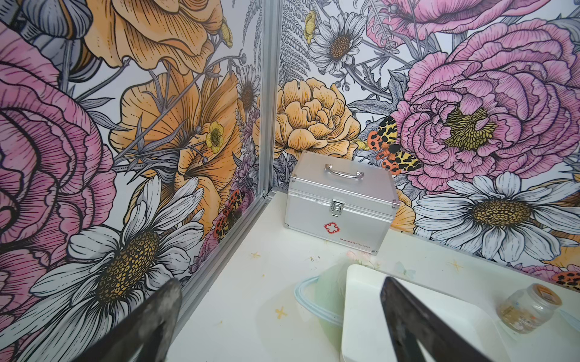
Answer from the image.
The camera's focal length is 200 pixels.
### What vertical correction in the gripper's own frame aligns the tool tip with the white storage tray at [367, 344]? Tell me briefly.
You'd move 33.2 centimeters down.

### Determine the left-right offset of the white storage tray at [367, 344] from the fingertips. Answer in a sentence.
Laterally, the white storage tray lies away from the gripper tips by 15.0 centimeters to the right.

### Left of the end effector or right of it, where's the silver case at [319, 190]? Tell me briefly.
The silver case lies to the gripper's right.

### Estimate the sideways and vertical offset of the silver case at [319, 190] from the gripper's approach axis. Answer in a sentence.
The gripper should go 8.4 centimeters to the right and 16.2 centimeters down.

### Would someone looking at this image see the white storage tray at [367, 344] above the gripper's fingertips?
No.

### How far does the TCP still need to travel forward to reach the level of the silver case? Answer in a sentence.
Only counting the approach direction, the silver case is forward of the fingertip plane by 35.7 centimeters.

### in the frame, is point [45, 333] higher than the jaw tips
No.

